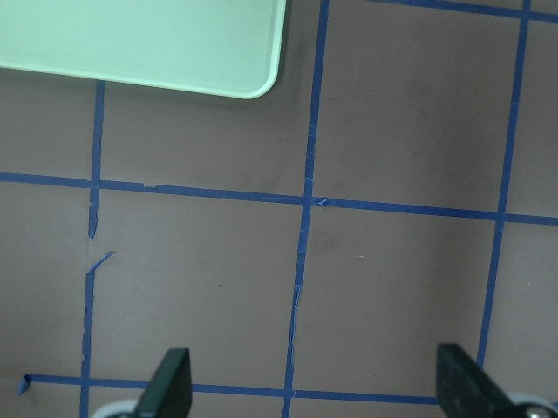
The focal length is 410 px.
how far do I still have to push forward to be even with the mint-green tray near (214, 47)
31.1 centimeters

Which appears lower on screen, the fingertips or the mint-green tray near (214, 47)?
the fingertips

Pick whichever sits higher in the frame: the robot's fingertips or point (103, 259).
point (103, 259)

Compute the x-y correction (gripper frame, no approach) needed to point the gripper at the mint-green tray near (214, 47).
8.9 centimeters left and 20.8 centimeters up

